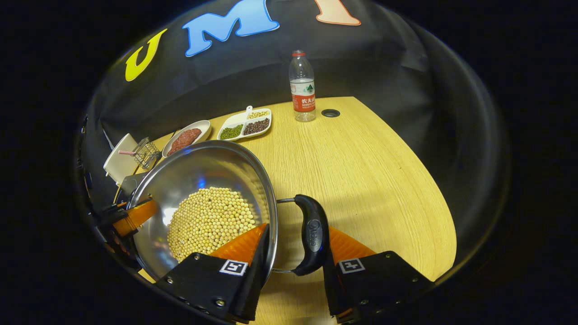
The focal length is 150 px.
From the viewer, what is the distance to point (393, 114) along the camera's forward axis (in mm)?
469

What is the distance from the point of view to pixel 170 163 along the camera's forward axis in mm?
196

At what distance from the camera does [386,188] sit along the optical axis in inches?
7.63

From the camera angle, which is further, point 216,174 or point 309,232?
point 216,174

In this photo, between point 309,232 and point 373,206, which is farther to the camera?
point 373,206

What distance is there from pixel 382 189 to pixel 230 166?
236mm

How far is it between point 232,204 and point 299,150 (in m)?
0.174

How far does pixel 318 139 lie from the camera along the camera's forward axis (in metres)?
0.310

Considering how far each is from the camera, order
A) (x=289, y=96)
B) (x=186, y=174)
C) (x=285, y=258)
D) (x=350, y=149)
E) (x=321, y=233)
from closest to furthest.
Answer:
(x=321, y=233) < (x=285, y=258) < (x=186, y=174) < (x=350, y=149) < (x=289, y=96)

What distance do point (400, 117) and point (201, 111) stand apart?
841 millimetres

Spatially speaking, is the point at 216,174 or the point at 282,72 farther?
the point at 282,72

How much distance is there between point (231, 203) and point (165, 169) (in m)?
0.152

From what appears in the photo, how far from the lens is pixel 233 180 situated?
0.204 meters

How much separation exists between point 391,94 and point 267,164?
1.846ft

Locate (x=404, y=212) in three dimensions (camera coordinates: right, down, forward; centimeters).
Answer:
(17.1, 7.9, 15.8)

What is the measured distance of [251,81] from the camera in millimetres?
406

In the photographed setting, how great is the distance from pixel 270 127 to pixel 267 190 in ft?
0.960

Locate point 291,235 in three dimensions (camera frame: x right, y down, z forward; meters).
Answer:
(0.001, 0.105, 0.173)

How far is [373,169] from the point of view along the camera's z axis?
22.5 centimetres

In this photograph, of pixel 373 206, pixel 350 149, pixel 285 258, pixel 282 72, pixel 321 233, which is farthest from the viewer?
pixel 282 72

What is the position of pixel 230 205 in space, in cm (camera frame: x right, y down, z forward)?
(-8.8, 6.6, 19.2)

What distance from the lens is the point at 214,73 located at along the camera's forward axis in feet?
1.161

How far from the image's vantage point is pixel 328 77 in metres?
0.403
